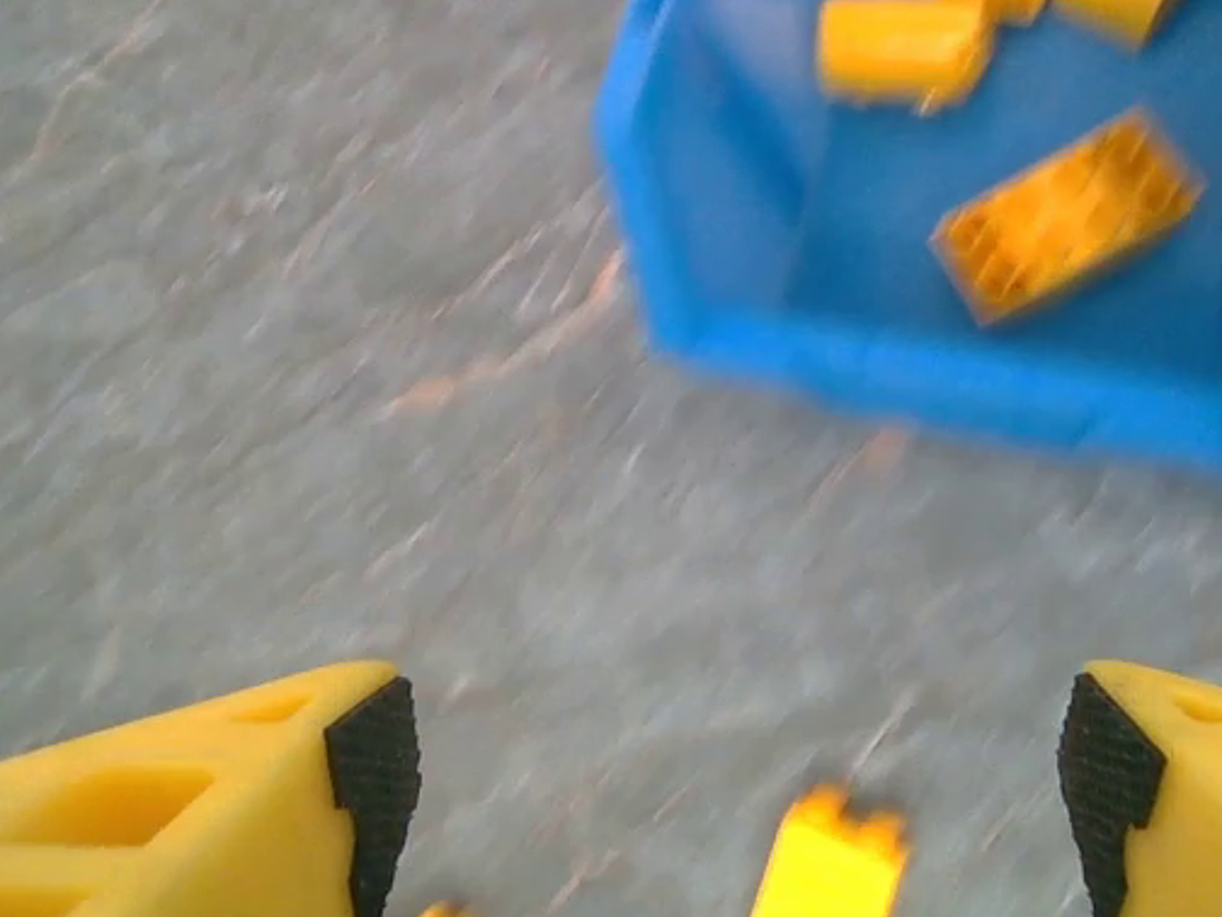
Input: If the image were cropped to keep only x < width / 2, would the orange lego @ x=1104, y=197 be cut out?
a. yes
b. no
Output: a. yes
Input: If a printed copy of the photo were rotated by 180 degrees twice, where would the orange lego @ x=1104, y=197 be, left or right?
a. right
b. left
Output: a. right
